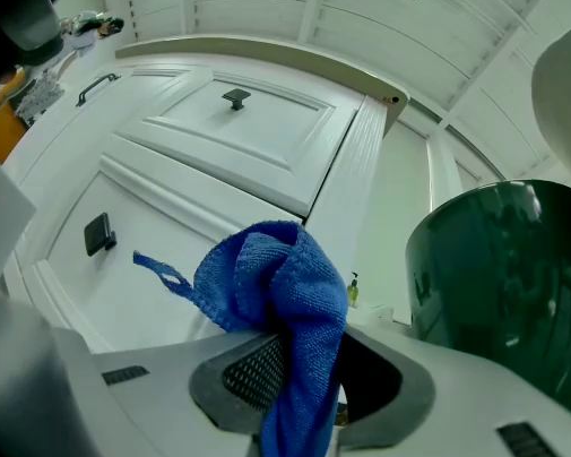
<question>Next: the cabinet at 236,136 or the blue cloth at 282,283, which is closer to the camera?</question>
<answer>blue cloth</answer>
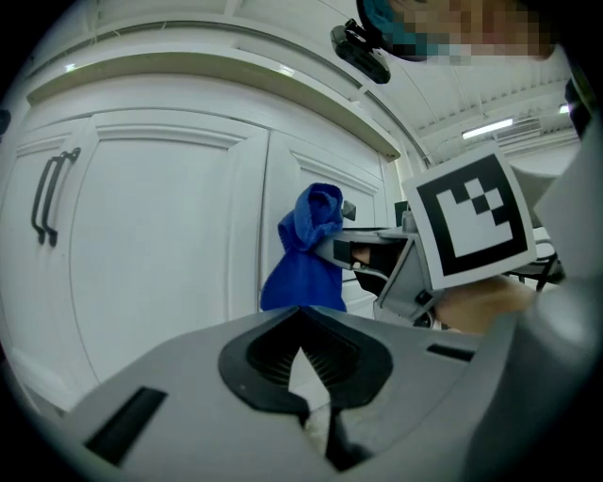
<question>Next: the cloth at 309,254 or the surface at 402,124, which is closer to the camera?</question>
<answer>cloth at 309,254</answer>
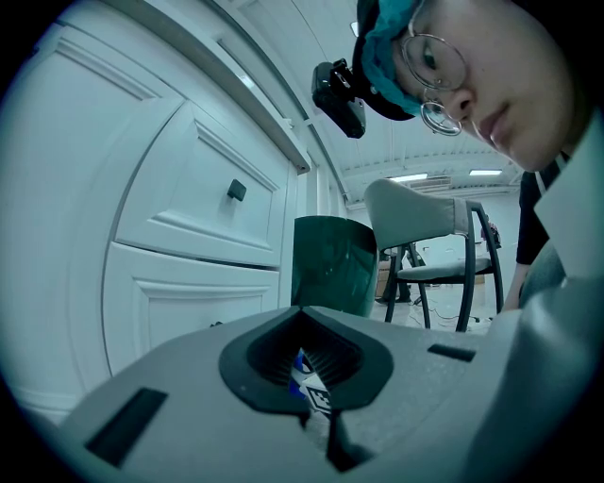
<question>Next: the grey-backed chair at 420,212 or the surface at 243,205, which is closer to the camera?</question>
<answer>surface at 243,205</answer>
